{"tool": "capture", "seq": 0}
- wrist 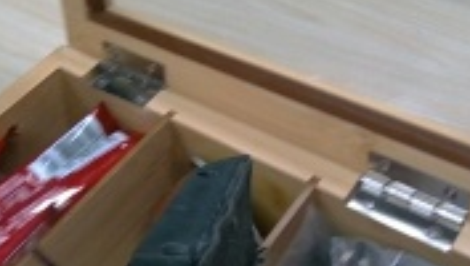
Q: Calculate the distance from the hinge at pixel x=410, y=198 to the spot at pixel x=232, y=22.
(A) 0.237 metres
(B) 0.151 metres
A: (A)
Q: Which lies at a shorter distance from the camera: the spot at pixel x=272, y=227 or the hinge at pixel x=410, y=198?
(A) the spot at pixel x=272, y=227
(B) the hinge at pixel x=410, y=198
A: (B)
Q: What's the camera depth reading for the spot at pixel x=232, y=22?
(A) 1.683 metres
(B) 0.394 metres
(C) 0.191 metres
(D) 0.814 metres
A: (B)
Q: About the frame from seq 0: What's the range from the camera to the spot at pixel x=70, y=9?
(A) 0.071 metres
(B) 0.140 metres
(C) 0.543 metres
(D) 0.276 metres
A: (D)
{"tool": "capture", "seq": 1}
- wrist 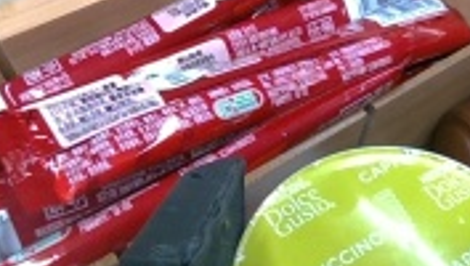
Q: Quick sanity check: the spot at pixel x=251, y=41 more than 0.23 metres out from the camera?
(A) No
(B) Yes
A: (A)
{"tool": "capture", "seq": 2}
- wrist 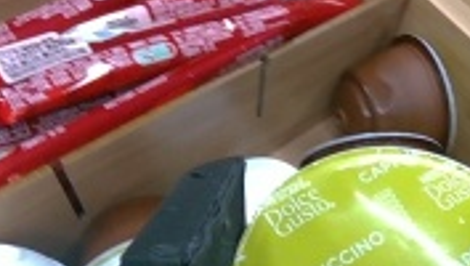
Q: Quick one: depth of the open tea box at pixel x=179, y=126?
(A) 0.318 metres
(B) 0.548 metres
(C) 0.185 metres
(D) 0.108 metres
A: (C)
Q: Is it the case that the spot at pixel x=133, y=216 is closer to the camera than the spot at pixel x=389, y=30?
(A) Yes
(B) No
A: (A)
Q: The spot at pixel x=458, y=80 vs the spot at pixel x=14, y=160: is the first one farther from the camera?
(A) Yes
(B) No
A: (A)
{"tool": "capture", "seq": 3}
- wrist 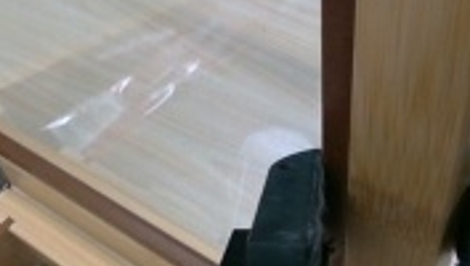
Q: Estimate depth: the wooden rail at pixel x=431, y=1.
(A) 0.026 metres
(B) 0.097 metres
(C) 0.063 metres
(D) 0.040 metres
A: (C)
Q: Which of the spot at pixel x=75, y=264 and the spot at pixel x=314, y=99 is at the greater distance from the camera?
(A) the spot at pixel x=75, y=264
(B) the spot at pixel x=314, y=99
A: (B)
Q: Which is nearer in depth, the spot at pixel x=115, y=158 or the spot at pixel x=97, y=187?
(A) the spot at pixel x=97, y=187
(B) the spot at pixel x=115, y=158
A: (A)
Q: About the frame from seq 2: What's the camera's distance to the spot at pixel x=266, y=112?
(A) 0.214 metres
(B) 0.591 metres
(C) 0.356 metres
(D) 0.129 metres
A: (A)
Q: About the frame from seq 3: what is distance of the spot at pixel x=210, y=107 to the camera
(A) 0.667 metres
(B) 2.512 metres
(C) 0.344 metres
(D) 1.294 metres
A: (C)
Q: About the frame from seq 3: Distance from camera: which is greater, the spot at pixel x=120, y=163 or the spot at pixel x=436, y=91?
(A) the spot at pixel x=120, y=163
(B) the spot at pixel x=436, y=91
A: (A)
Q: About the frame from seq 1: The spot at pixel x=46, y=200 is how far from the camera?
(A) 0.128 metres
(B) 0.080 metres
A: (A)
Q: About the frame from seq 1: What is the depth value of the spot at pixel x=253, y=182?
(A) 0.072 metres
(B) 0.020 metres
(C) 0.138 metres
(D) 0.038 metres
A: (C)
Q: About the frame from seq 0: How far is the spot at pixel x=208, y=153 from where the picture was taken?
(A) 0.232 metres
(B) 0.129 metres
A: (A)
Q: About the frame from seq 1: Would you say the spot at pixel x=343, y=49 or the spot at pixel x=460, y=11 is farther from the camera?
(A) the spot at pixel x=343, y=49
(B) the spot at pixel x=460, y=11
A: (B)
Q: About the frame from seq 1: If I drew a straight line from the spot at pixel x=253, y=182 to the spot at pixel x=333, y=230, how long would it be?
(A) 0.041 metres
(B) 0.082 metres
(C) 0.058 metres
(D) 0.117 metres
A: (C)
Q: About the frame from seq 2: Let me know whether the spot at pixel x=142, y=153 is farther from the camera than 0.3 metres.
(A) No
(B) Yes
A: (A)
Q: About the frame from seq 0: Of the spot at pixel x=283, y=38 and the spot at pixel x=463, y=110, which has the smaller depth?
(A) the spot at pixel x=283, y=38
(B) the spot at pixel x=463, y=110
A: (B)
